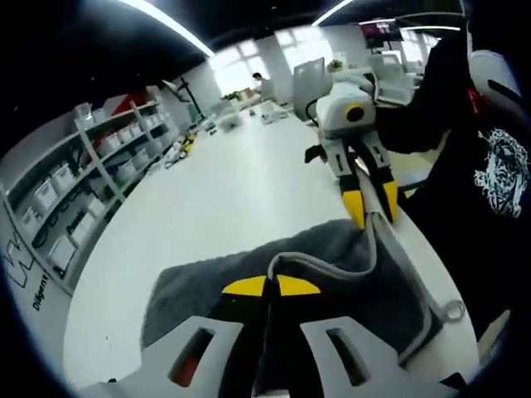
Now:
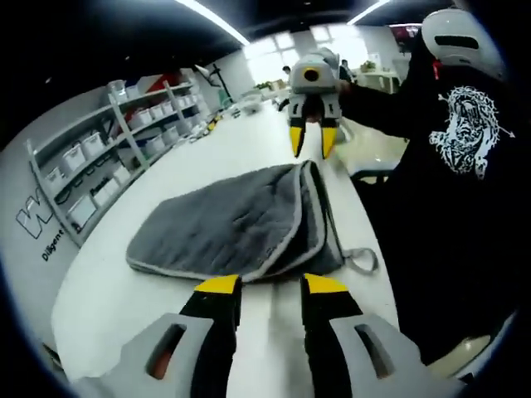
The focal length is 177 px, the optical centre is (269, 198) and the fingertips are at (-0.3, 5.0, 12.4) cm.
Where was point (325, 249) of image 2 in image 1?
[433, 321]
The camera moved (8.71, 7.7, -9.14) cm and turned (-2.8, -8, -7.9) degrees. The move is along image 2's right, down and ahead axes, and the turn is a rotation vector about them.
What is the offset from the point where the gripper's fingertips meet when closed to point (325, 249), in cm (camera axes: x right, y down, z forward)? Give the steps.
Match in image 1: (433, 321)
Lens distortion: too large to triangulate
Estimated depth: about 14.7 cm
Right of the camera: about 5.0 cm
Down from the camera: about 4.5 cm
From the fingertips = (right, down, depth) - fingertips = (5.0, 4.5, 14.7) - (-0.3, 5.0, 12.4) = (5.3, -0.5, 2.3) cm
Between the fingers? no
